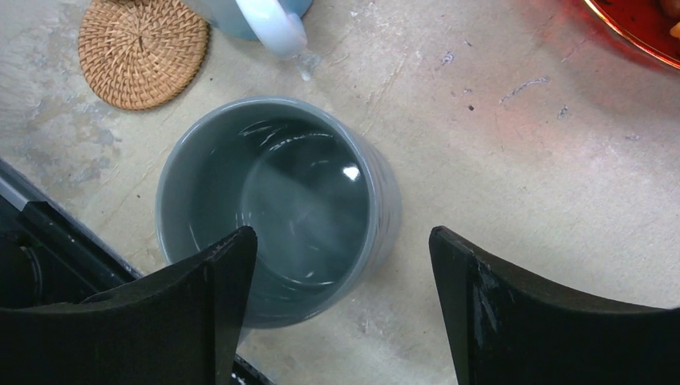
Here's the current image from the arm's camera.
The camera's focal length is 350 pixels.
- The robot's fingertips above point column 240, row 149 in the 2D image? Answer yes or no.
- No
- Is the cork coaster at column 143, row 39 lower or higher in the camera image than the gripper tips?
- Higher
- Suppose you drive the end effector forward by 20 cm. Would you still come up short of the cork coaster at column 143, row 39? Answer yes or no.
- no
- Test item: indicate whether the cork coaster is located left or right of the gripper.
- Left!
